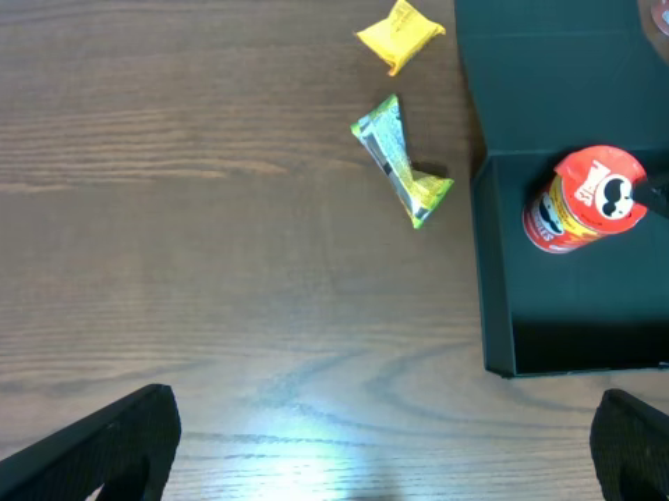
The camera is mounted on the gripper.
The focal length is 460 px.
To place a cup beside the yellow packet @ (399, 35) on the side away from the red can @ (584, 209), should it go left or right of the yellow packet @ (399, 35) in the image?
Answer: left
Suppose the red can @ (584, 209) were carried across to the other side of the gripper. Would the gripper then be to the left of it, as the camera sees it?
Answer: no
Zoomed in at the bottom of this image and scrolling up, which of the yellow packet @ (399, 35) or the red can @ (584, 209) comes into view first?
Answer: the red can
